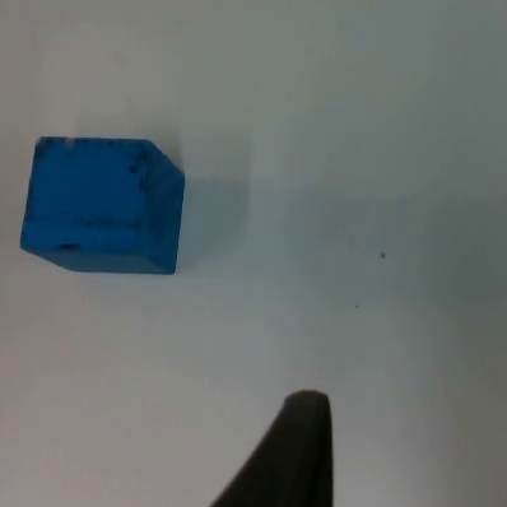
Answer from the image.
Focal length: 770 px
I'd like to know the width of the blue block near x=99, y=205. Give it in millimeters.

68 mm

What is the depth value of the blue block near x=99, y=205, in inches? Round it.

13 in

